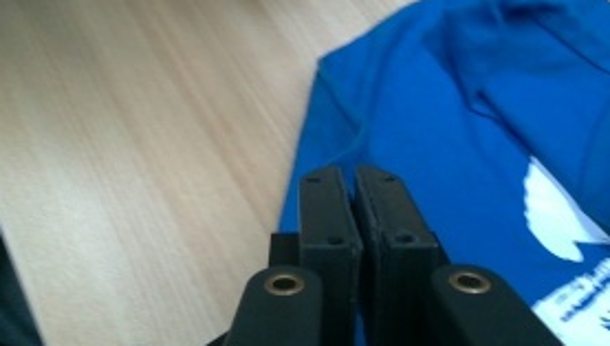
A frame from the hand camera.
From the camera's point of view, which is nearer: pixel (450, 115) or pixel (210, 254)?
Comparing pixel (450, 115) with pixel (210, 254), the nearer to the camera is pixel (210, 254).
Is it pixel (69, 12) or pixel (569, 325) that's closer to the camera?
Of the two, pixel (69, 12) and pixel (569, 325), the one nearest the camera is pixel (569, 325).
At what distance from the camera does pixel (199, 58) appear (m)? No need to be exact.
Looking through the camera, pixel (199, 58) is about 0.21 metres away.
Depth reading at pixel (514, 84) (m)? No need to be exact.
The camera is separated from pixel (514, 84) by 0.20 metres.
